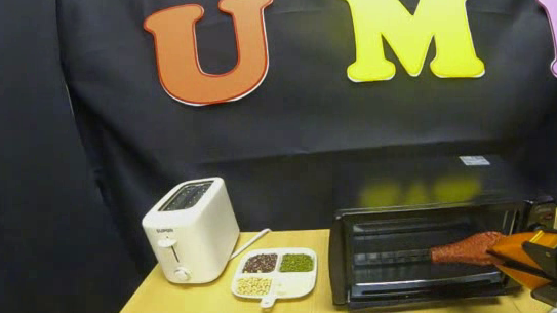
(1) Give me the range from the camera to the spot at (x=344, y=67). [cm] Answer in JSON.
Solution: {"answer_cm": 68.6}
(2) Please tell me the depth of the spot at (x=399, y=146) as seen from the camera. [cm] Answer in JSON.
Solution: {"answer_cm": 70.9}
(3) As seen in the photo, which lies farther from the camera: the spot at (x=316, y=197) or the spot at (x=291, y=267)? Answer in JSON.
Solution: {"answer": "spot at (x=316, y=197)"}
(4) Estimate the distance from the camera to the spot at (x=462, y=17). [cm] Answer in JSON.
Solution: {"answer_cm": 62.2}
(5) Determine the additional camera distance of the spot at (x=445, y=6) over the spot at (x=374, y=276). [cm] Answer in JSON.
Solution: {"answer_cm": 16.1}
